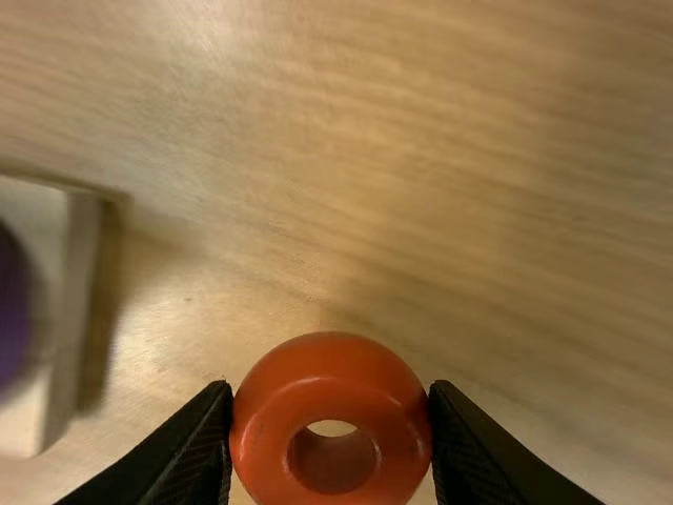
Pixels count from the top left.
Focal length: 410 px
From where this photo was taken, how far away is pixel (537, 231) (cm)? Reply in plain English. From the lens, pixel (537, 231) is about 13.0 centimetres away.
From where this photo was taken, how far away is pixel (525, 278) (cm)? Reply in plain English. From the lens, pixel (525, 278) is about 13.3 centimetres away.
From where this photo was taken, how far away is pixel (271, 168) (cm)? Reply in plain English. From the lens, pixel (271, 168) is about 13.0 centimetres away.
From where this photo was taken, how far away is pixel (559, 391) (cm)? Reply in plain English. From the lens, pixel (559, 391) is about 13.8 centimetres away.
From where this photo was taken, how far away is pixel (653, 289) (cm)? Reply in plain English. From the lens, pixel (653, 289) is about 13.2 centimetres away.
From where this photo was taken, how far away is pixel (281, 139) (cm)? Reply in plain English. From the lens, pixel (281, 139) is about 12.9 centimetres away.
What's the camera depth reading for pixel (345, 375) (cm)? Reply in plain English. In camera coordinates, pixel (345, 375) has a depth of 9.0 centimetres.
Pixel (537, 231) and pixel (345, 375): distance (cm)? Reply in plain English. Pixel (345, 375) lies at a distance from pixel (537, 231) of about 8.2 centimetres.
